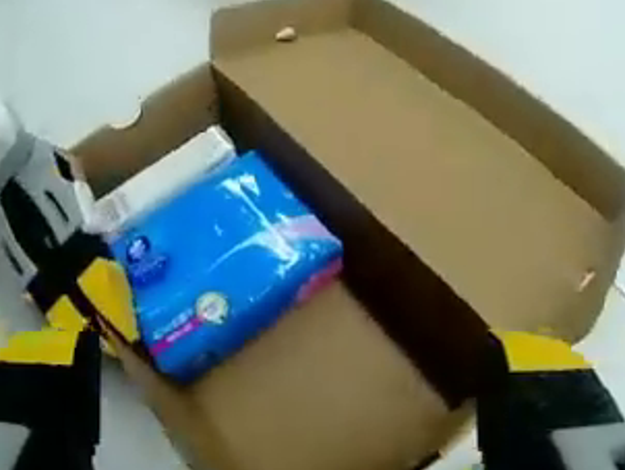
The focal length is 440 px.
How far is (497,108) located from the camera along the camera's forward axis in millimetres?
307

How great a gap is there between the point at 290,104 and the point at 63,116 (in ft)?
0.99

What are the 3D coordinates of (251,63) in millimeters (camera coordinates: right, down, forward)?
(-45, -129, 310)

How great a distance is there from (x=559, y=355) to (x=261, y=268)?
0.19 m

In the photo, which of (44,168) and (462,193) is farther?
(462,193)

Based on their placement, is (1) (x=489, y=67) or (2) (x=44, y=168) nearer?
(2) (x=44, y=168)

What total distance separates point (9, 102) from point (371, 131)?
0.46 m

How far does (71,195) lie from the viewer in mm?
230

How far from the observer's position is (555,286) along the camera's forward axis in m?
0.23

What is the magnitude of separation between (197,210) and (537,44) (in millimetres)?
421

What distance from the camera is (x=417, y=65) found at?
1.128 ft

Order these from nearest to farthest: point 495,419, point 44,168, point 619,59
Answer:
point 495,419 < point 44,168 < point 619,59

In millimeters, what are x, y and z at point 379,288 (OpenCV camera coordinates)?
(44, 36, 283)

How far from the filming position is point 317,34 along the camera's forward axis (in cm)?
35.3

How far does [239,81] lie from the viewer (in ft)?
0.96

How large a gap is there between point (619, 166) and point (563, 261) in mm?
83

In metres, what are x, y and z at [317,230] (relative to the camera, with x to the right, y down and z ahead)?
(0.003, -0.003, 0.275)

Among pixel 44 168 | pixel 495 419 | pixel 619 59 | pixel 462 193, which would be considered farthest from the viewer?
pixel 619 59

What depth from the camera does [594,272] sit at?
239mm

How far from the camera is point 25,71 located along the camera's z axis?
1.535 feet

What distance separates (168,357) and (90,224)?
0.09 metres

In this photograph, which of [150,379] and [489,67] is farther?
[489,67]

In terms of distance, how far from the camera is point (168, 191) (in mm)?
286
